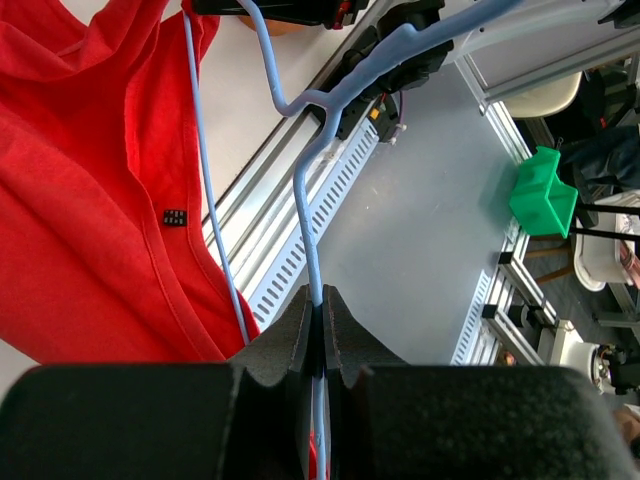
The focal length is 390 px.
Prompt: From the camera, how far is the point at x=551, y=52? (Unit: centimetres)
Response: ~69.0 centimetres

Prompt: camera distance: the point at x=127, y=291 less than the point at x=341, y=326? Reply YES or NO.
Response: NO

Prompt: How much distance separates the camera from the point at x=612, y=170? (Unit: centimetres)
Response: ~162.6 centimetres

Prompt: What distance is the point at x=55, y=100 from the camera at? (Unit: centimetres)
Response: ~25.8 centimetres

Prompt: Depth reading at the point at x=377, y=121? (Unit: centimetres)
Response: ~59.3 centimetres

